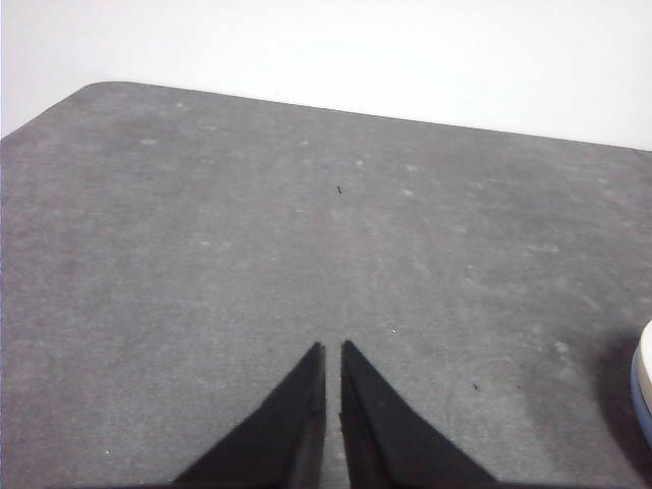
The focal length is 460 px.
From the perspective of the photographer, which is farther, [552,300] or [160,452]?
[552,300]

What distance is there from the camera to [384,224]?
0.436 meters

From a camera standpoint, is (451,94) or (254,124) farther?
(451,94)

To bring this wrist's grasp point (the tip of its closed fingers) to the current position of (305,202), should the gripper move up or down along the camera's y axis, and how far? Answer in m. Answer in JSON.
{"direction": "up", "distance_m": 0.071}

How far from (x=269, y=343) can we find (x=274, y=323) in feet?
0.061

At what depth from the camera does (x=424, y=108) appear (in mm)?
729

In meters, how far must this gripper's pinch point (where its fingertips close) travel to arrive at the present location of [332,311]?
0.198

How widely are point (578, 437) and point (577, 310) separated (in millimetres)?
129

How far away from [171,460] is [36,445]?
0.062 metres

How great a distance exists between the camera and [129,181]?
434 mm

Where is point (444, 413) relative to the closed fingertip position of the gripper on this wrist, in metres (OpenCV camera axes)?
(0.061, 0.065, 0.138)

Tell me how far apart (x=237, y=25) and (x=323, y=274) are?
1.519 ft

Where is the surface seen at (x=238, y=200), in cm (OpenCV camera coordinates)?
(-8.9, -4.2, 43.4)

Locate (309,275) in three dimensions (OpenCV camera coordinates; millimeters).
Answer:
(-19, 23, 352)

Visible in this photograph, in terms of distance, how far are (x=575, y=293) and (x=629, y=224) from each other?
196 mm

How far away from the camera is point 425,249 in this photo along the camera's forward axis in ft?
1.338

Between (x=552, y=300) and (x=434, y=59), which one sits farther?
(x=434, y=59)

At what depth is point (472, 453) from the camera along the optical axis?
0.242m

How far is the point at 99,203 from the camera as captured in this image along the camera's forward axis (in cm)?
39.5

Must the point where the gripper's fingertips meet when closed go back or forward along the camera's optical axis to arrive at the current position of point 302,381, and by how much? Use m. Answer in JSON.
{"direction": "back", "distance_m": 0.025}

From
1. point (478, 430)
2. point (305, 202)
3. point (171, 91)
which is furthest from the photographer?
point (171, 91)

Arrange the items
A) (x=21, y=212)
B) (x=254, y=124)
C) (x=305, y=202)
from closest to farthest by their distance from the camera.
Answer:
(x=21, y=212) → (x=305, y=202) → (x=254, y=124)

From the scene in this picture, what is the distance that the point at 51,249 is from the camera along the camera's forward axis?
334 mm

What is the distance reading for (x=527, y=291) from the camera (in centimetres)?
37.4

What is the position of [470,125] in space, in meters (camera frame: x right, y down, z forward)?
(0.220, -0.192, 0.748)

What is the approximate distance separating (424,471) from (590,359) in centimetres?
30.0

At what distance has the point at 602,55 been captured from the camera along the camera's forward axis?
69.6 cm
